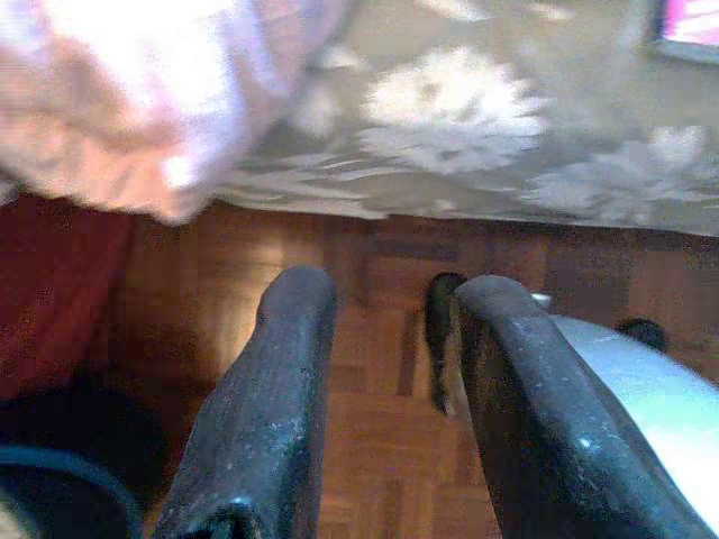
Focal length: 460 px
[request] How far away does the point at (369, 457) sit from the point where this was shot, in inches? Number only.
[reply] 27.3
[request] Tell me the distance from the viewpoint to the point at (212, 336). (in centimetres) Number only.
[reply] 69.0
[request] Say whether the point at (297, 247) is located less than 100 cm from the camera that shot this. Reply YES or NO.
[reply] YES
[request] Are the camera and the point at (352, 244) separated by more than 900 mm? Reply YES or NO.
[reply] NO
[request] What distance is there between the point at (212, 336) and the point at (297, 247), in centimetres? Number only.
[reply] 18.9
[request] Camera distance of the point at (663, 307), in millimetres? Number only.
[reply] 655
